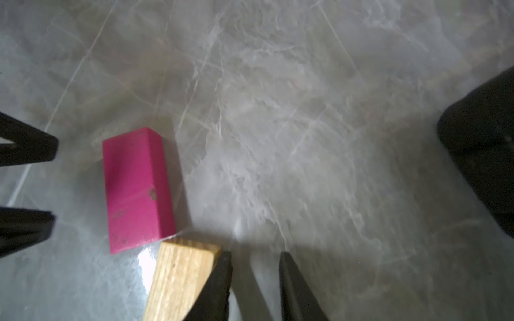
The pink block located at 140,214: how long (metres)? 0.059 metres end to end.
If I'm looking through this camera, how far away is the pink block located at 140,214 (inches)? It's roughly 3.7 inches from the lens.
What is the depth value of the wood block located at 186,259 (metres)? Somewhere near 0.089 metres.
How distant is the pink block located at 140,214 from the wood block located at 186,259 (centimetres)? Somewhere around 3.3 centimetres.
